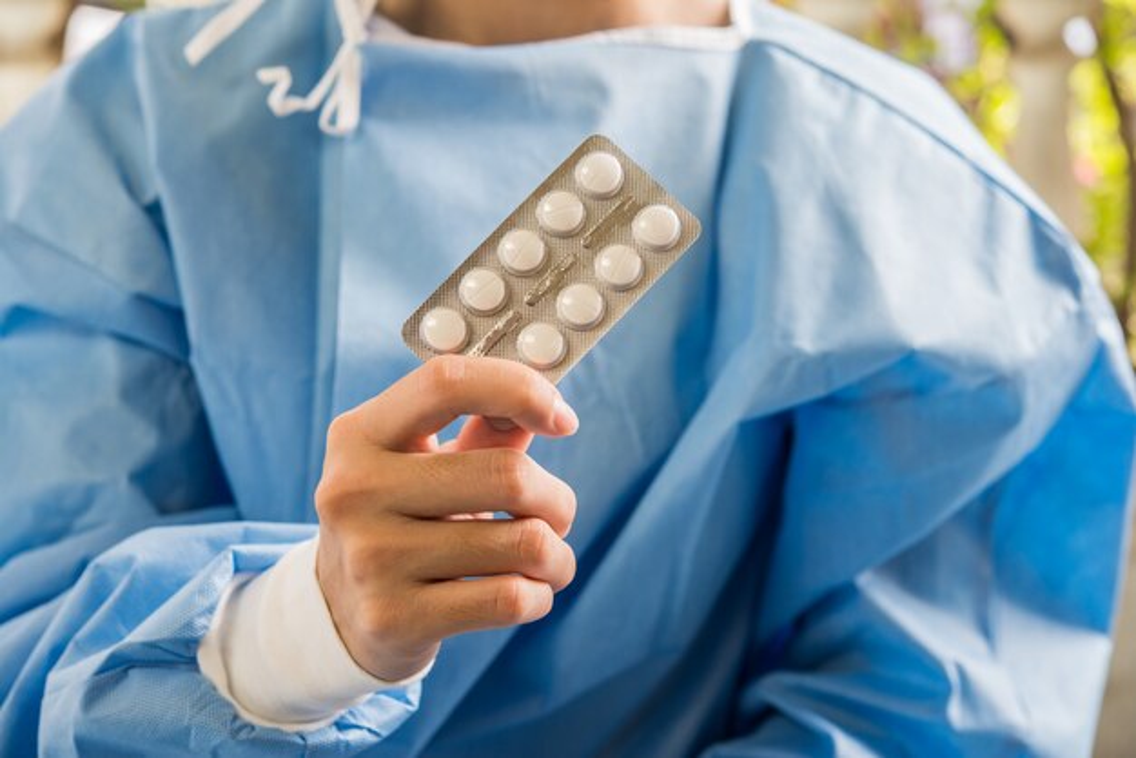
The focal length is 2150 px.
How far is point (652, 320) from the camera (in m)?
0.745
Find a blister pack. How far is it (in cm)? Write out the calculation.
Pixel: (559, 267)
Endpoints: (421, 358), (665, 191)
Apparent size = sqrt((665 - 421)^2 + (358 - 191)^2) = 296 px
Physical size: about 8.2 cm
Distance from the camera = focal length * physical size / apparent size = 2150 * 8.2 / 296 = 59.6 cm
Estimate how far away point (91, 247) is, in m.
0.750
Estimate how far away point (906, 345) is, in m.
0.721
